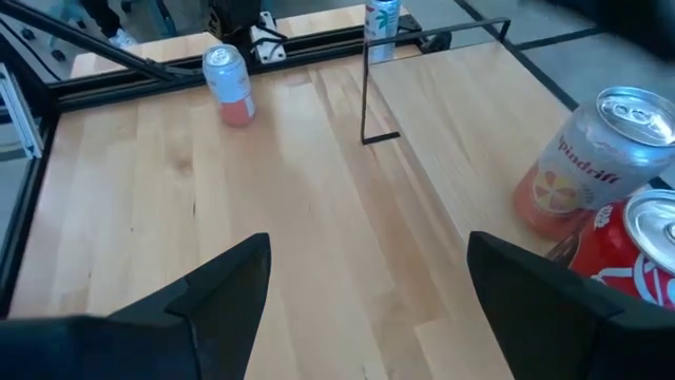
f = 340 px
Query: how long the canned beverage near (226,74) is? Give it in centimeters.
Result: 13.2 centimetres.
Query: How broad is the canned beverage near (226,74)? Give it in centimeters.
Result: 6.1 centimetres.
Query: What depth would a depth sensor at the camera report for the canned beverage near (226,74)? Give it in centimeters.
Result: 51.0 centimetres.
Query: What is the depth value of the red cola can near (619,251)? Give it in centimeters.
Result: 17.4 centimetres.
